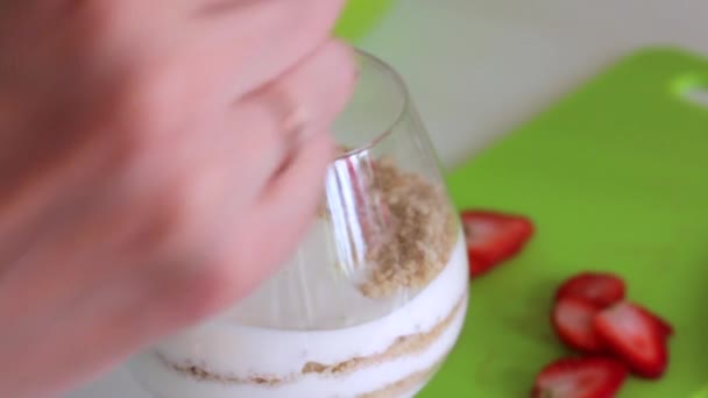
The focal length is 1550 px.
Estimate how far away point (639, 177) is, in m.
0.706
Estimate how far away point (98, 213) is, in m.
0.355
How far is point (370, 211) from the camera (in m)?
0.502
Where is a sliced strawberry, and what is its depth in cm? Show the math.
Location: (634, 338)
Edges: (606, 308), (665, 370)
Apparent size = √((665 − 606)² + (370 − 308)²) = 86 px
Real size ≈ 3.2 cm
Depth = focal length × real size / apparent size = 1550 × 3.2 / 86 = 57.7 cm
